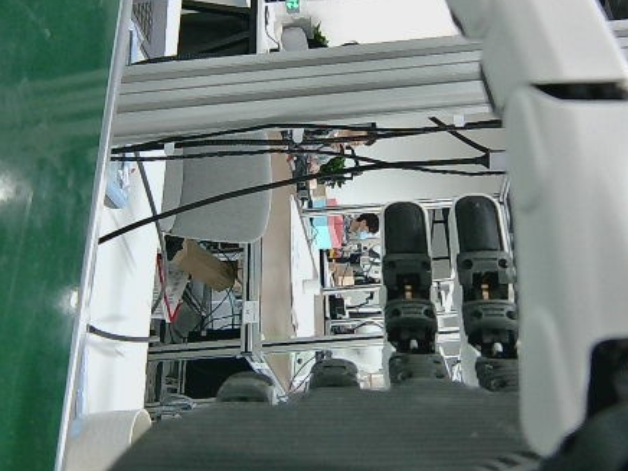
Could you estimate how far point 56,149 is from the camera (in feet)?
0.968

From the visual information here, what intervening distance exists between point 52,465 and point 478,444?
22.3 cm

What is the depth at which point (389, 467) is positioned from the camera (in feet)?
0.461

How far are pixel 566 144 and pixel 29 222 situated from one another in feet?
0.739

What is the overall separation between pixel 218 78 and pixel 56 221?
0.275 metres

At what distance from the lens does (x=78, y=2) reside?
32.8cm

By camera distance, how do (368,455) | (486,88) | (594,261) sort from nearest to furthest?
(594,261), (486,88), (368,455)

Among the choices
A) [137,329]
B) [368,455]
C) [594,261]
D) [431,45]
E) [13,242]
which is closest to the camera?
[594,261]

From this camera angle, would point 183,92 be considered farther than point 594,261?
Yes

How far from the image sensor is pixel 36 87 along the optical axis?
278mm

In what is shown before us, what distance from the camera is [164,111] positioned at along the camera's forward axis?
536 millimetres

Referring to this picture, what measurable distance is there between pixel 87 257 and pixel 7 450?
103mm

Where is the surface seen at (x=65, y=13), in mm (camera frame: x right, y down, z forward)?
(-115, -103, 311)

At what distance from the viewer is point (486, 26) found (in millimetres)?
112

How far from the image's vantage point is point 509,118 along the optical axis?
0.343 feet

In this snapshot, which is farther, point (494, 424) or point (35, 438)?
point (35, 438)

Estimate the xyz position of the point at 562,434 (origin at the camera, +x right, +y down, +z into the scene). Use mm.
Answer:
(33, 27, 89)

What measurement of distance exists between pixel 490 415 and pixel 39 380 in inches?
7.97

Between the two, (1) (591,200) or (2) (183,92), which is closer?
(1) (591,200)

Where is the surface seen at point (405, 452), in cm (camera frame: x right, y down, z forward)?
(2.0, 4.6, 14.4)

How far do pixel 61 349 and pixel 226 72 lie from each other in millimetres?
310

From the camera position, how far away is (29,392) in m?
0.260

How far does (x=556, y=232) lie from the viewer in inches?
3.66
